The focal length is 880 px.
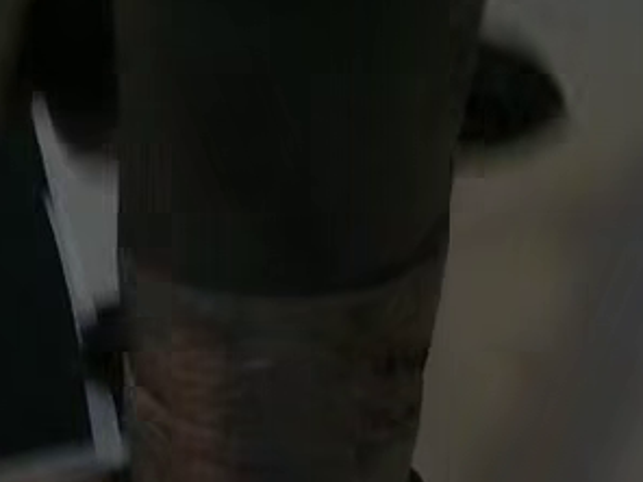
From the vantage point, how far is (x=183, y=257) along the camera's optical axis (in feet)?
0.195

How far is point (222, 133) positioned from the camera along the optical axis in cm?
5.7

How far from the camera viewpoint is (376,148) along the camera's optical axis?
0.059 m

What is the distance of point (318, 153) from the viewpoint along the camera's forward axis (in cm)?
5.8

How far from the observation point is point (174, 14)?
56 millimetres

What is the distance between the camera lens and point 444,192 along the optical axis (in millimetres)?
64

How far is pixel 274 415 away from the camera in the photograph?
0.205ft

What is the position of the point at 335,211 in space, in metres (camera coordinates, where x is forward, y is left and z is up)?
(0.059, -0.001, 0.002)

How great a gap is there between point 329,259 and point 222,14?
0.056 ft

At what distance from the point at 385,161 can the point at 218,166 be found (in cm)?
1.1

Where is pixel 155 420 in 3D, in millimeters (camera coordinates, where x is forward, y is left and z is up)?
(66, 13, -14)

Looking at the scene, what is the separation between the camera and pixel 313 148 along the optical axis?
58mm

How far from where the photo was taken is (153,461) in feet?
0.221

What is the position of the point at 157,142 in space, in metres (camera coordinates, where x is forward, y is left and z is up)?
(0.058, 0.011, 0.007)
